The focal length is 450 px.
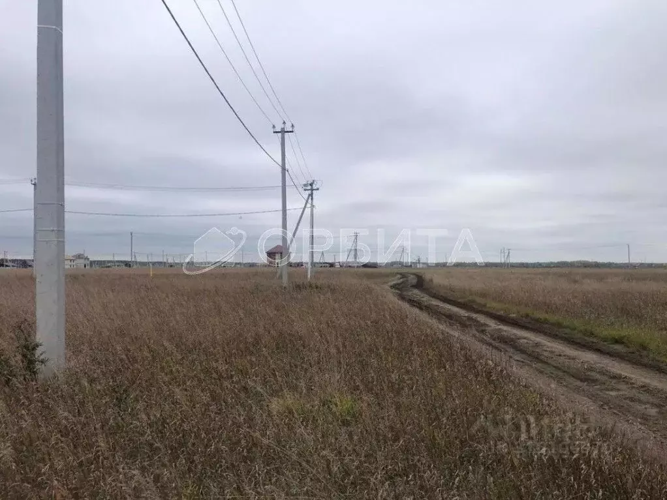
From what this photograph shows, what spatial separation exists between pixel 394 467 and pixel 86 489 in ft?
6.66

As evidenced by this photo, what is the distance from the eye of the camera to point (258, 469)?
311 cm

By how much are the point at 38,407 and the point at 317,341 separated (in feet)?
11.6

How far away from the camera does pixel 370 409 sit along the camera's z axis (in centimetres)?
411

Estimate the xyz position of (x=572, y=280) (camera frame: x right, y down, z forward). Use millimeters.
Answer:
(17556, 2251, 33000)

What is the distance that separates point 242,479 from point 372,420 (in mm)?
1228

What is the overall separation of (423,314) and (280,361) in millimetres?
8551

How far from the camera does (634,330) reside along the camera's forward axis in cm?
1024

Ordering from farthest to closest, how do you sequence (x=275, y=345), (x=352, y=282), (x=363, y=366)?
(x=352, y=282) → (x=275, y=345) → (x=363, y=366)

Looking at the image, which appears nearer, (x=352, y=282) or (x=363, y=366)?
(x=363, y=366)

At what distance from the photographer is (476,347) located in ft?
26.3

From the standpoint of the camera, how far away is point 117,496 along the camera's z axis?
2.82 metres

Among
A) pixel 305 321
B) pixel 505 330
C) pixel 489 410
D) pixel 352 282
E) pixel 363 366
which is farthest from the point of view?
pixel 352 282

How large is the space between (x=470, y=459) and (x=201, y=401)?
247 cm

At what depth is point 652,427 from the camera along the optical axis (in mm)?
4652

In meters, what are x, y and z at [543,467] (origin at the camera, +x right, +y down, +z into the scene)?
(1.42, 1.48, 3.04)

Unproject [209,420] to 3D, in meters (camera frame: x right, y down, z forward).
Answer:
(-1.07, 1.47, 3.87)

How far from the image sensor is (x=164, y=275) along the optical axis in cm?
3647

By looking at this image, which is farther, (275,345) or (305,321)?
(305,321)

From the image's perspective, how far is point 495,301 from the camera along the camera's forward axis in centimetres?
1870

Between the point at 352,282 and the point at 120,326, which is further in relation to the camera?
the point at 352,282

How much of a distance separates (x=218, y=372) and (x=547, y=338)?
840 cm

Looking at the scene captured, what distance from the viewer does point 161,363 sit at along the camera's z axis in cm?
554
